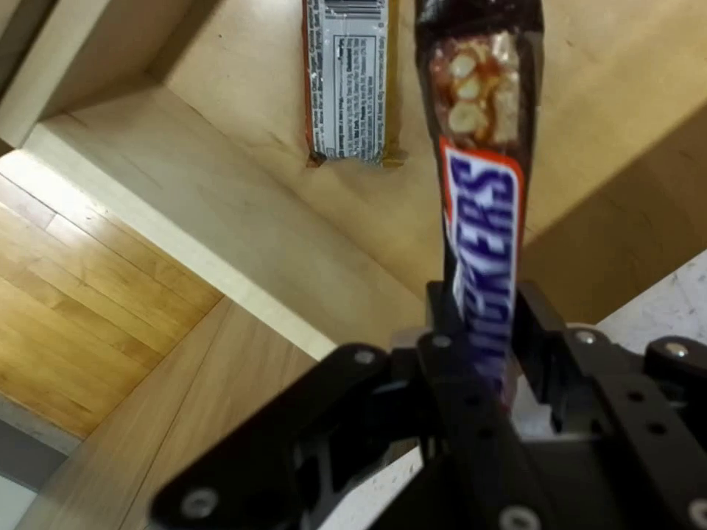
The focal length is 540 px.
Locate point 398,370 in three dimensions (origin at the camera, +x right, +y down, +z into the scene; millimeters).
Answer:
(10, 25, 125)

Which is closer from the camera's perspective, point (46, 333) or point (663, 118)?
point (663, 118)

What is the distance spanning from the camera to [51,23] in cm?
16.9

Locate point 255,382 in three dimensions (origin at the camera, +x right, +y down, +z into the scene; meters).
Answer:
(-0.098, 0.119, 0.554)

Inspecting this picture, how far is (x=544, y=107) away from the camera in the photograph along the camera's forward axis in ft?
0.846

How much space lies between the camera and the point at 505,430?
90mm

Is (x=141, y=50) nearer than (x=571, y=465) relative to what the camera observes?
No

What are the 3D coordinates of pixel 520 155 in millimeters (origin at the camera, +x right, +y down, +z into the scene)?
(40, -26, 128)

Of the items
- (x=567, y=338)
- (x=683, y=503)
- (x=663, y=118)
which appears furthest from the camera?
(x=663, y=118)

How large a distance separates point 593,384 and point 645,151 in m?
0.205

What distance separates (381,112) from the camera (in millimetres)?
247

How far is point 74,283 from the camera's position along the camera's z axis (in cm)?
130.6

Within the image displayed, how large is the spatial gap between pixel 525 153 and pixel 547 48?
14.5cm

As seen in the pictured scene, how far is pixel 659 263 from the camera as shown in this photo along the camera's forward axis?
0.947ft

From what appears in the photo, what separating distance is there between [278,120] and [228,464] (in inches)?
8.48

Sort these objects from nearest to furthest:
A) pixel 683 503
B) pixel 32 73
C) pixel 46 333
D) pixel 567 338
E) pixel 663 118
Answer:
pixel 683 503, pixel 567 338, pixel 32 73, pixel 663 118, pixel 46 333

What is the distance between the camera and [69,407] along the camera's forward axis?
4.990ft

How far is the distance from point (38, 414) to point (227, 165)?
158.2cm

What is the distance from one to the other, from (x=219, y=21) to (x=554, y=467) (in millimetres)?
243

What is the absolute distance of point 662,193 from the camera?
271mm

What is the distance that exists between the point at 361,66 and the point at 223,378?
1.693 ft

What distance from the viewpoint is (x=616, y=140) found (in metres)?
0.261

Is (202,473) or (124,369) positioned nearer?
(202,473)
